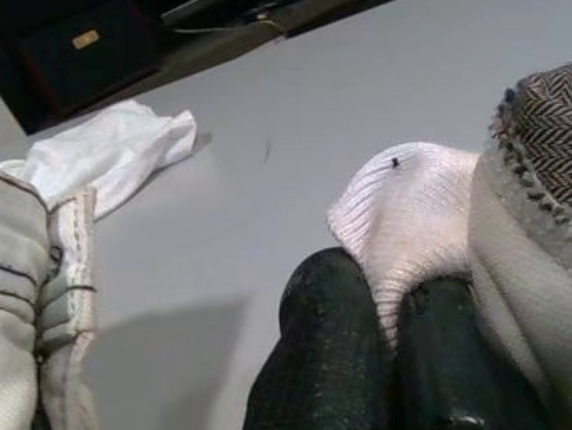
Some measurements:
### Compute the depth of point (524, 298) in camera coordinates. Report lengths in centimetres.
6.2 cm

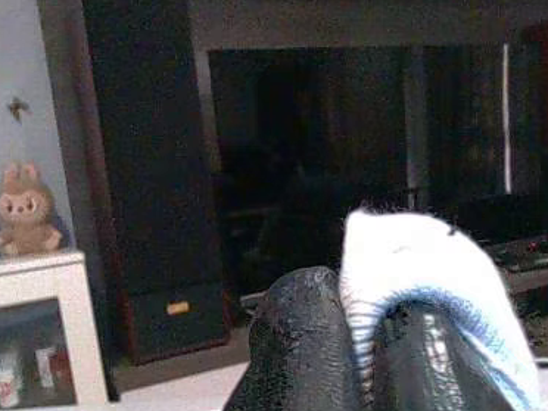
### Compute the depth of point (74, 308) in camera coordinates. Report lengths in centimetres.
124.1 cm

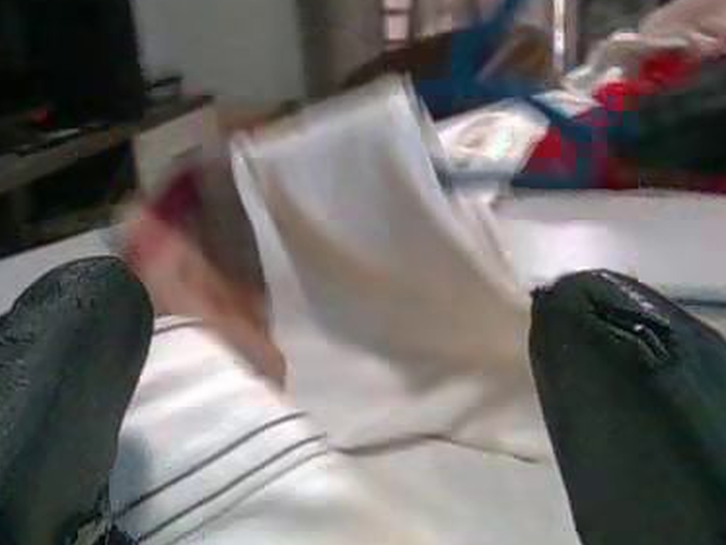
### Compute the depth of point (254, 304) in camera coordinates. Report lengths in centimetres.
30.1 cm

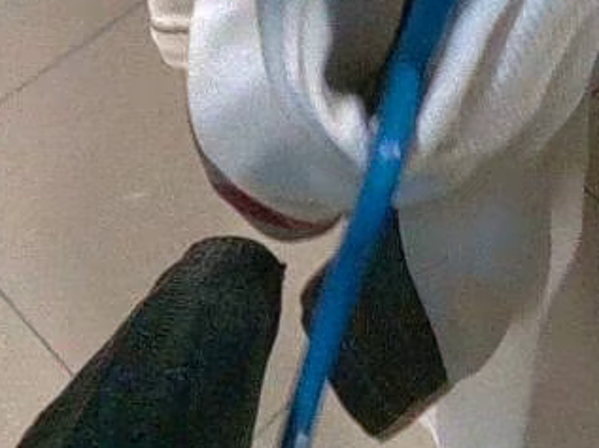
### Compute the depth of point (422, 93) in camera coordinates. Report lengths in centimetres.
8.2 cm

